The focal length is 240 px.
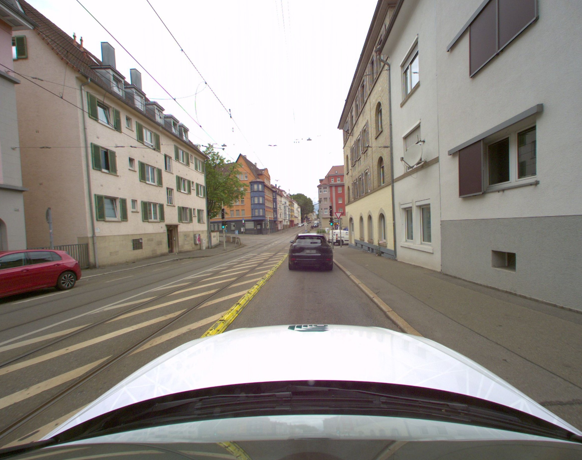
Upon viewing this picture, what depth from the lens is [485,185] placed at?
5823 millimetres

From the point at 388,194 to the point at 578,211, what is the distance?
927 cm

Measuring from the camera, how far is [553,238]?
3.94 m

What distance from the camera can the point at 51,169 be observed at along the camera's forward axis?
1417 cm

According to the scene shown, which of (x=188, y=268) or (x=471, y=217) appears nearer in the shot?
(x=471, y=217)

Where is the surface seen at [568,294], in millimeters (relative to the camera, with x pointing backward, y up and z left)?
(-3718, -1043, -4536)

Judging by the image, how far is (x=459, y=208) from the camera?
21.3 ft

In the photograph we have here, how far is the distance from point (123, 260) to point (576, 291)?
2025cm

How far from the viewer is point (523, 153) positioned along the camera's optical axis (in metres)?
4.85

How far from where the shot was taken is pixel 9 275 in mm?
7236

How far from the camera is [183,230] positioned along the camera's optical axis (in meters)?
24.6

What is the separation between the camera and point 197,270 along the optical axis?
1148 centimetres

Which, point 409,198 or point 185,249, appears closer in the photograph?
point 409,198

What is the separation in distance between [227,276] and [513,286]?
28.1ft

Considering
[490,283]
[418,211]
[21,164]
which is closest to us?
[490,283]

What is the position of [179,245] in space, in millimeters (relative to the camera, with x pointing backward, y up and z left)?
(-23646, -1458, 10460)

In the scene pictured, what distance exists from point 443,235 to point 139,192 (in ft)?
64.2

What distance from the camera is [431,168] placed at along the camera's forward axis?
825cm

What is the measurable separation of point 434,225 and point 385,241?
6142mm

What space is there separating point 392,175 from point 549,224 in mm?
8110

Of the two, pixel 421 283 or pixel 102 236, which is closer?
pixel 421 283

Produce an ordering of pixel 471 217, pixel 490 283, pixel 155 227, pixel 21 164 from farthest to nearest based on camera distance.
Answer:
pixel 155 227
pixel 21 164
pixel 471 217
pixel 490 283

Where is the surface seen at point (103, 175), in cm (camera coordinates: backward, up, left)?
(-1544, 322, 1125)
